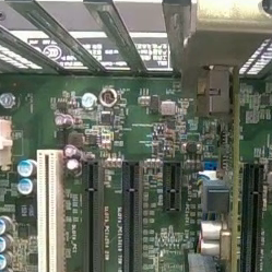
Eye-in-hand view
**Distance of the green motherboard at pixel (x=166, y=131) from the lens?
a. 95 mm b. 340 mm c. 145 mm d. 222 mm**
d.

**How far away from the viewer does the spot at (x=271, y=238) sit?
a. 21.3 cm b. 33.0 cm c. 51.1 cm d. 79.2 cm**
a.

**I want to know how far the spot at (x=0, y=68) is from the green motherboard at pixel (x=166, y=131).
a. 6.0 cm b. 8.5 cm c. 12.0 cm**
b.

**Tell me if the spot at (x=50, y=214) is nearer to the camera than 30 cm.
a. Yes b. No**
a.

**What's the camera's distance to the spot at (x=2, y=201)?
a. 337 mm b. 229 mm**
b.

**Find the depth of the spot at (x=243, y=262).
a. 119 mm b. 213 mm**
b.

